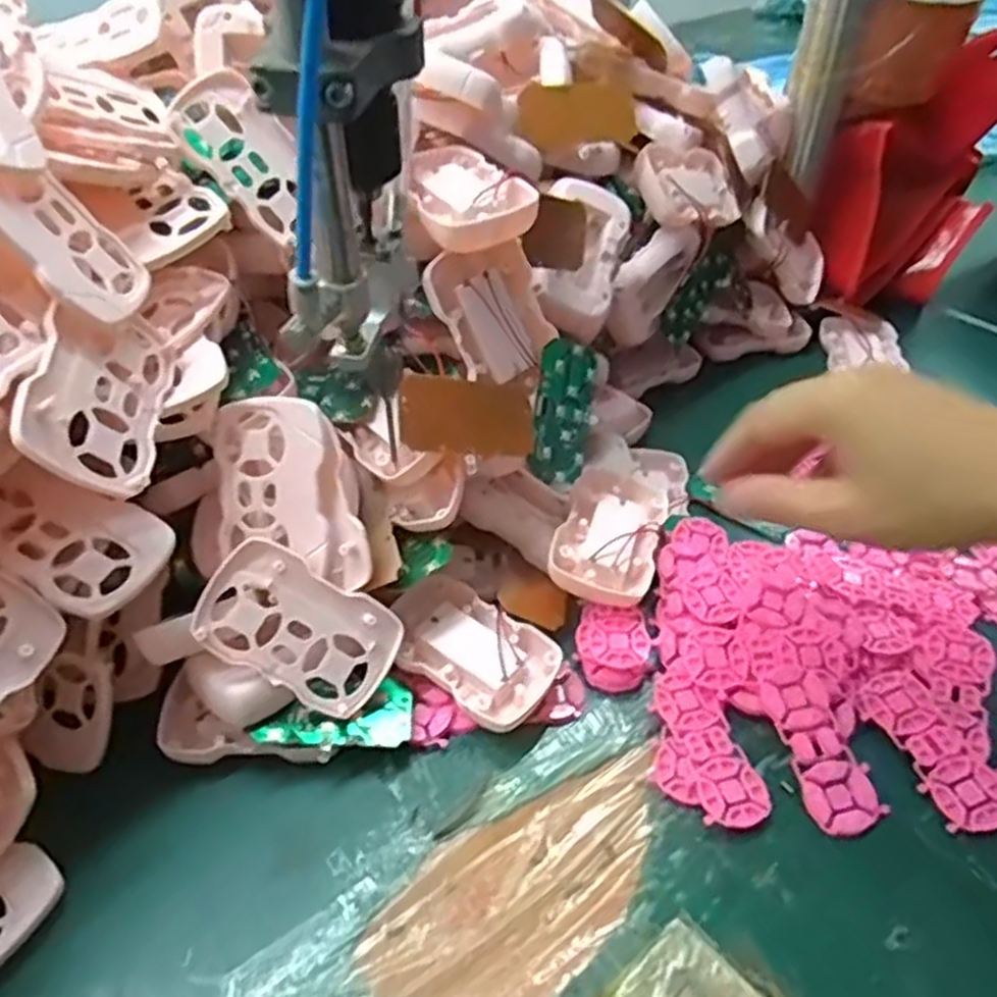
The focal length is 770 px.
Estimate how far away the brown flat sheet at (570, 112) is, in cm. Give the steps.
Opposite edges: (517, 119), (635, 115)
Physical size: about 7.4 cm
Size in the image = sqrt((635 - 517)^2 + (119 - 115)^2) = 118 px
Distance from the camera = focal length * physical size / size in the image = 770 * 7.4 / 118 = 48.3 cm
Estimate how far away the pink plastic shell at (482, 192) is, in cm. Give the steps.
Opposite edges: (410, 197), (539, 197)
Physical size: about 6.4 cm
Size in the image = 539 - 410 = 129 px
Distance from the camera = focal length * physical size / size in the image = 770 * 6.4 / 129 = 38.2 cm
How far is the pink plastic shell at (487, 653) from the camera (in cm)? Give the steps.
Opposite edges: (398, 597), (541, 702)
Physical size: about 8.9 cm
Size in the image = sqrt((541 - 398)^2 + (702 - 597)^2) = 177 px
Distance from the camera = focal length * physical size / size in the image = 770 * 8.9 / 177 = 38.7 cm
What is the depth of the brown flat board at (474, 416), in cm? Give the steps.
Opposite edges: (398, 410), (533, 424)
Physical size: about 6.7 cm
Size in the image = sqrt((533 - 398)^2 + (424 - 410)^2) = 136 px
Distance from the camera = focal length * physical size / size in the image = 770 * 6.7 / 136 = 37.9 cm
